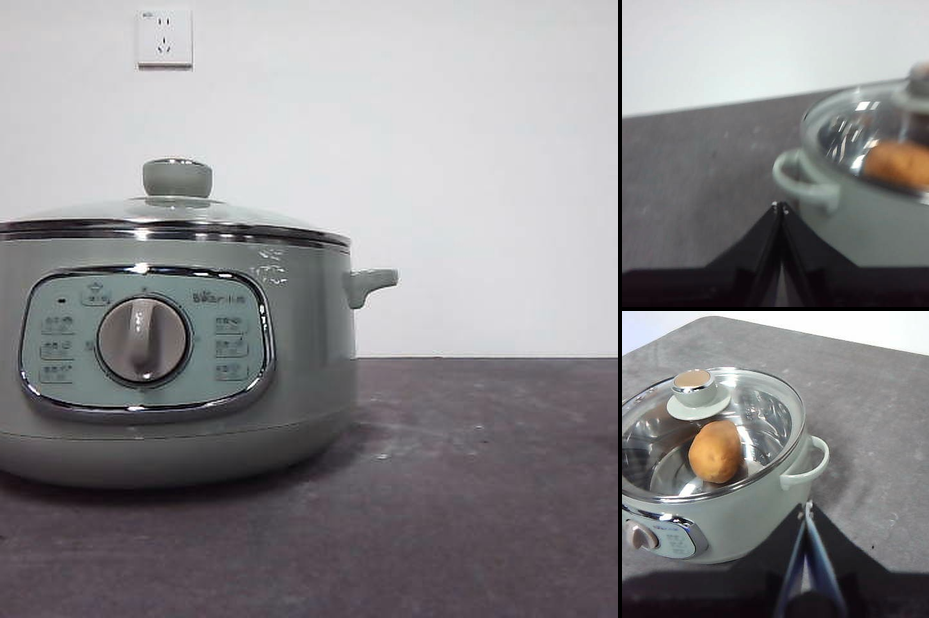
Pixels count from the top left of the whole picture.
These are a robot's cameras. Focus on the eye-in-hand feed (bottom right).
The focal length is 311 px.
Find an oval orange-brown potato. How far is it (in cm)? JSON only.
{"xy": [716, 450], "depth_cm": 38.6}
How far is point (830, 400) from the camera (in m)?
0.629
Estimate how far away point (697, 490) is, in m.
0.412
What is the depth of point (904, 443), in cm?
52.5
